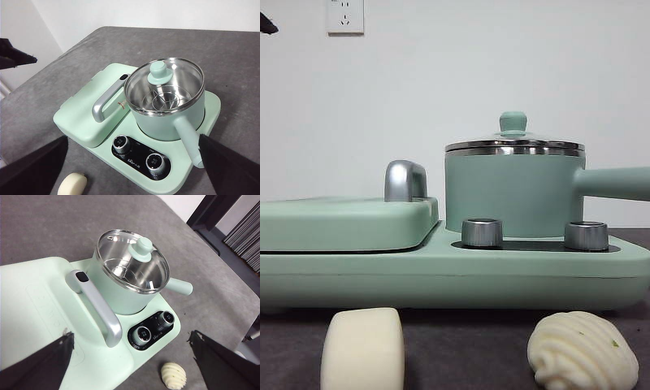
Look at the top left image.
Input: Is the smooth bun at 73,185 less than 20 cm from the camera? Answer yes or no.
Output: no
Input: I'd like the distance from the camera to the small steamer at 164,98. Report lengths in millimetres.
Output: ~383 mm
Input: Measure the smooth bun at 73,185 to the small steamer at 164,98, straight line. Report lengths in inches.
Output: ~10.2 in
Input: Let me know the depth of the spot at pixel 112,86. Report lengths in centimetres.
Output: ~42.7 cm
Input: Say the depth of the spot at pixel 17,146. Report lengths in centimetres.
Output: ~55.9 cm
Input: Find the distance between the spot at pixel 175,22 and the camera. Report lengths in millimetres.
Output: ~785 mm
